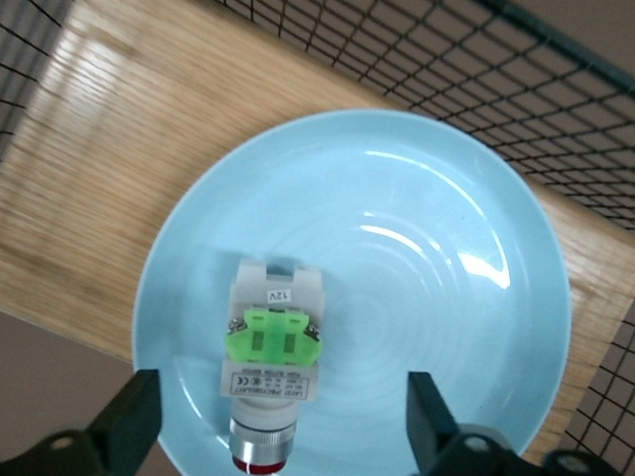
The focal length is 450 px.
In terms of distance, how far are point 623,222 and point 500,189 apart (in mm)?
116

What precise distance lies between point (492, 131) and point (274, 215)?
9.35 inches

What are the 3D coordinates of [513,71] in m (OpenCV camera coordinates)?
(0.157, -0.134, 0.360)

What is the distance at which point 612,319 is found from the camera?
0.751 ft

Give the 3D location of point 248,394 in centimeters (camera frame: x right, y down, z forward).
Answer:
(-2.6, 5.9, 17.2)

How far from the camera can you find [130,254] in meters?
0.19

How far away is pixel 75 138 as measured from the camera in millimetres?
180

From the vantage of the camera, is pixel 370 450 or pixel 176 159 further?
pixel 370 450

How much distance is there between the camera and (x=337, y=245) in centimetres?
20.0

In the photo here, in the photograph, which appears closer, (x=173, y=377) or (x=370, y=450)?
(x=173, y=377)

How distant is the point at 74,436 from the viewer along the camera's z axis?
0.11m

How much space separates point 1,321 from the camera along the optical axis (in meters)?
0.33

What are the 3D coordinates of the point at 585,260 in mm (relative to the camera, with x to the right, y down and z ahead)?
(129, 11, 219)

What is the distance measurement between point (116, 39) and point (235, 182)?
7.4 cm

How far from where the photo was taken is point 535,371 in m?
0.21

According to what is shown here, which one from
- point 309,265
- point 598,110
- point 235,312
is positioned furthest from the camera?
point 598,110

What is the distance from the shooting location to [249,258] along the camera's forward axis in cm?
19.5

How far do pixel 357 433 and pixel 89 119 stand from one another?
18.3 centimetres

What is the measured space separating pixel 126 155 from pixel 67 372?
240mm

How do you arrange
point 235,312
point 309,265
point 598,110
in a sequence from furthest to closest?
point 598,110 → point 309,265 → point 235,312

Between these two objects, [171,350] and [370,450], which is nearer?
[171,350]

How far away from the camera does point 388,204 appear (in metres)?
0.20

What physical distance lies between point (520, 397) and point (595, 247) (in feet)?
0.26
